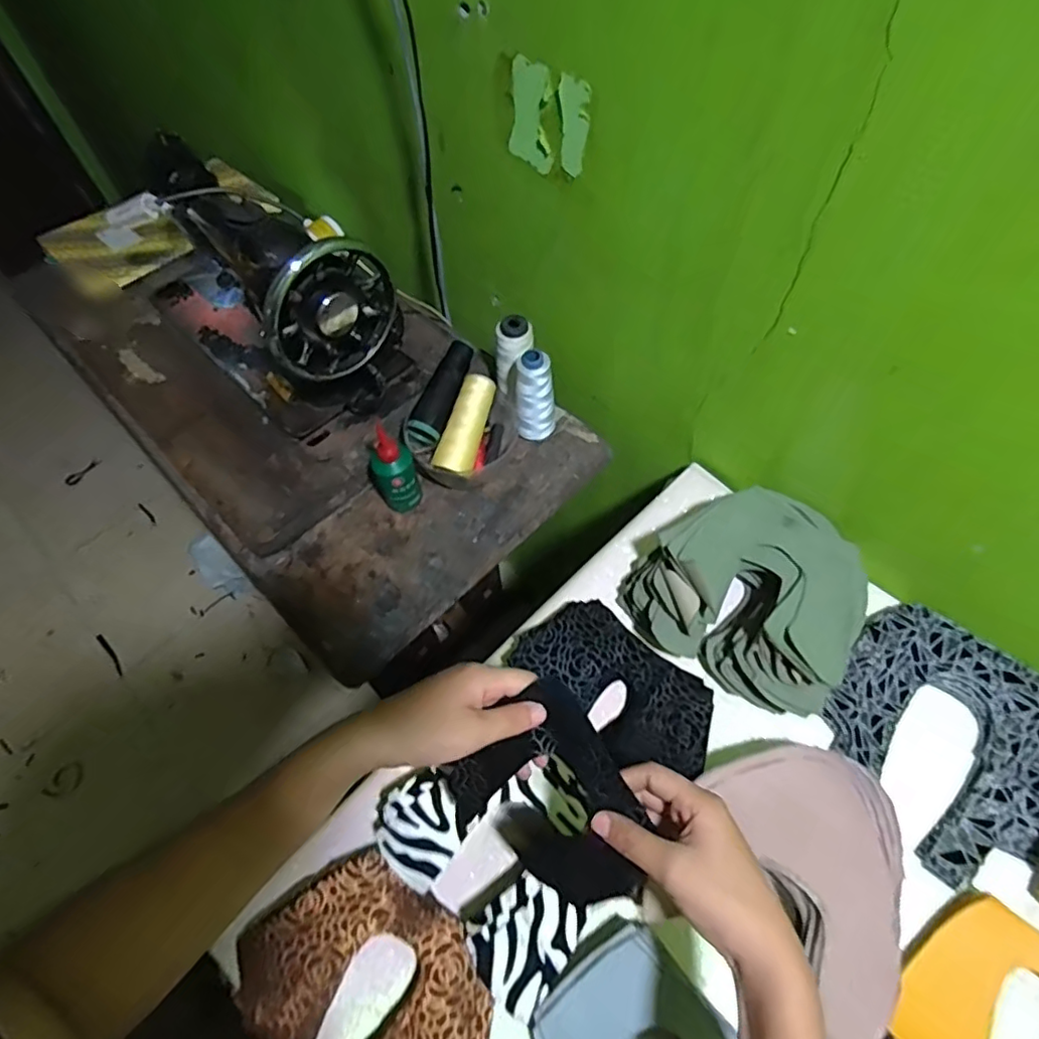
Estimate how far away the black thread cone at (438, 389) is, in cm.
64.7
